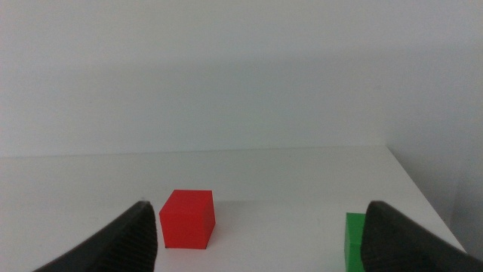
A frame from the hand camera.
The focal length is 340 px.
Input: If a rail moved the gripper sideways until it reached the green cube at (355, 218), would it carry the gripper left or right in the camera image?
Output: Right
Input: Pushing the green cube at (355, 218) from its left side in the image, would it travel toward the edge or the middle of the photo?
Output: The edge
